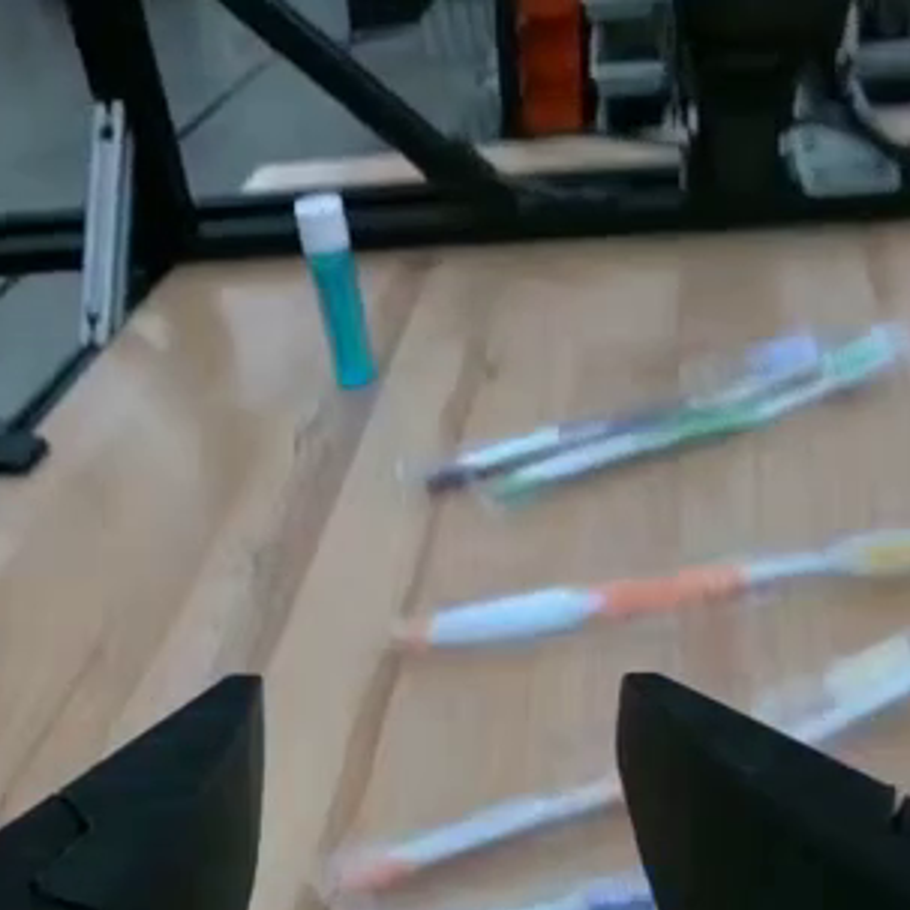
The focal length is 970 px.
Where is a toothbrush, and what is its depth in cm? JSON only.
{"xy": [887, 554], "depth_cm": 33.2}
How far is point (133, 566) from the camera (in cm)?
40.7
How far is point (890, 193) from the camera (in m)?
0.52
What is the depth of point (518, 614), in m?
0.34
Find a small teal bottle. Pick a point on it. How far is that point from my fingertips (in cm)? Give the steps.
Where the fingertips would meet: pixel (440, 711), depth ≈ 10.9 cm
Small teal bottle: pixel (319, 208), depth ≈ 44.4 cm
Ahead = object depth − fingertip depth = 44.4 − 10.9 = 33.5 cm
Right of the fingertips ≈ -2.3 cm
Down from the fingertips ≈ -17.3 cm
Distance = √(ahead² + right² + down²) = √(33.5² + (-2.3)² + (-17.3)²) = 37.8 cm
